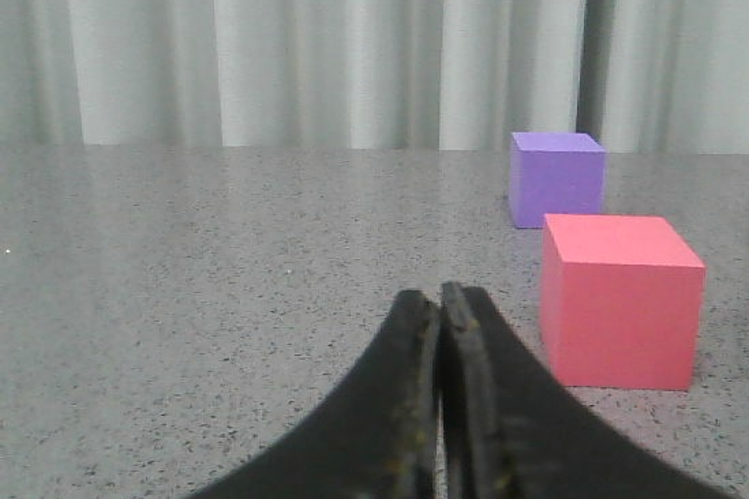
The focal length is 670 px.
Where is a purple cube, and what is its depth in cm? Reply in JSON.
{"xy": [555, 167], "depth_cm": 47.5}
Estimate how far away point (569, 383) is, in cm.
29.8
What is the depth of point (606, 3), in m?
0.694
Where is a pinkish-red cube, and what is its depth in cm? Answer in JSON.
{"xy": [622, 278], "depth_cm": 28.3}
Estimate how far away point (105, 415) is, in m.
0.273
